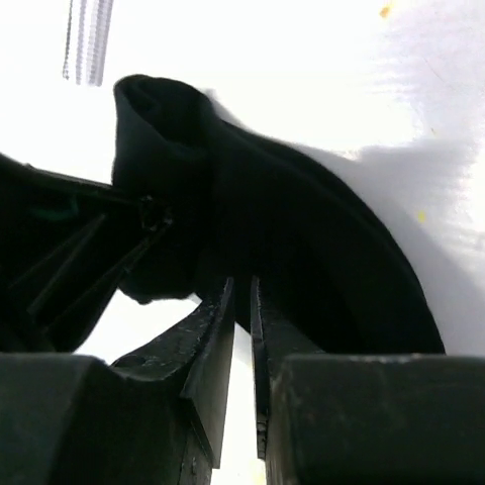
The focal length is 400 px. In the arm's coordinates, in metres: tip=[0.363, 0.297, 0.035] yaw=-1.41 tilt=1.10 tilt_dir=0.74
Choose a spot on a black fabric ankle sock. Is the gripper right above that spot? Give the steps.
Black fabric ankle sock: at (261, 211)
Going straight down, the gripper lands at: (242, 289)
Gap right in the image ≈ 0.000 m
Gap up in the image ≈ 0.029 m
Image right, in the arm's axes = (cos(yaw), sin(yaw)) = (cos(-1.41), sin(-1.41)) = (0.160, -0.987)
Image up, in the arm's axes = (-sin(yaw), cos(yaw)) = (0.987, 0.160)
Move = gap right * image right + gap up * image up = 0.000 * (0.160, -0.987) + 0.029 * (0.987, 0.160) = (0.029, 0.005) m
Goal = tip + move = (0.363, 0.297) + (0.029, 0.005) = (0.392, 0.302) m
Distance to move = sqrt(0.029^2 + 0.005^2) = 0.029 m
Lined up (within 0.02 m)? 0.029 >= 0.02, so no
